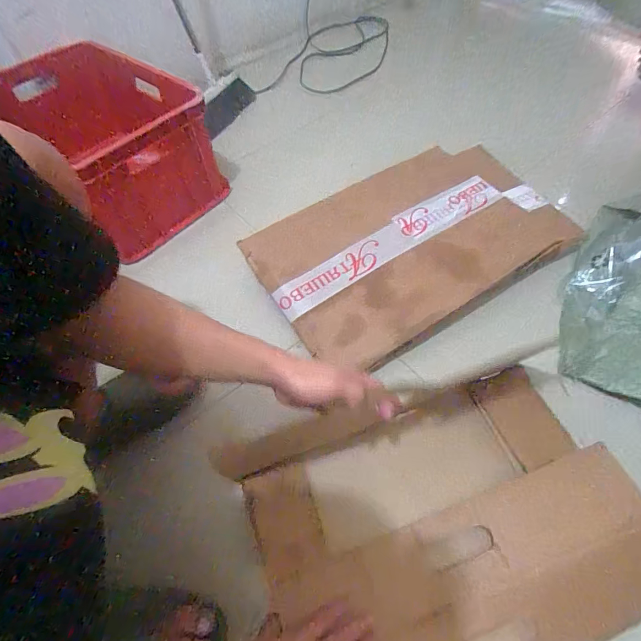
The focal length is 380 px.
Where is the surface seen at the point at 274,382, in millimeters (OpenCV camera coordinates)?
(-53, 71, 440)

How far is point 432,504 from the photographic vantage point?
57.8 cm

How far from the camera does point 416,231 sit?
80.7 centimetres

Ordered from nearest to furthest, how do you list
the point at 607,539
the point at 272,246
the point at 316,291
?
the point at 607,539
the point at 316,291
the point at 272,246

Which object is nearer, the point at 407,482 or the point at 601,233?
the point at 407,482

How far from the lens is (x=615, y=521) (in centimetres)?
50.9

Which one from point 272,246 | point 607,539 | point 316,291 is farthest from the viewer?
point 272,246

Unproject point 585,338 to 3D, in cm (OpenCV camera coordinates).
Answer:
(50.4, 3.4, 73.0)

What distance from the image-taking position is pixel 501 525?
54.5 centimetres

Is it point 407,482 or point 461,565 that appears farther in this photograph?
point 407,482

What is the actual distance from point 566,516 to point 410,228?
1.849ft

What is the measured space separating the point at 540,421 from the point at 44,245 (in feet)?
2.275

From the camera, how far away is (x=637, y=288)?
714 millimetres

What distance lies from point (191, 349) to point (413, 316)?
0.426 meters

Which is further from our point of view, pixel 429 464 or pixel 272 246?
pixel 272 246

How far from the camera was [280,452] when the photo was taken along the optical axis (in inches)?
23.92

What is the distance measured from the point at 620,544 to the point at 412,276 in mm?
495

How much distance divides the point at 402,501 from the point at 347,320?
1.061 feet

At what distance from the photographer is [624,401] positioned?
0.662m

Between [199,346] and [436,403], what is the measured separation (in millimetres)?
414

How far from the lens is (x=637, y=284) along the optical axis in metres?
0.714

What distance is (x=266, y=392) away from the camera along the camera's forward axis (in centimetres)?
61.7

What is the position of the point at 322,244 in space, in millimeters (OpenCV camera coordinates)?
(4, -168, 842)
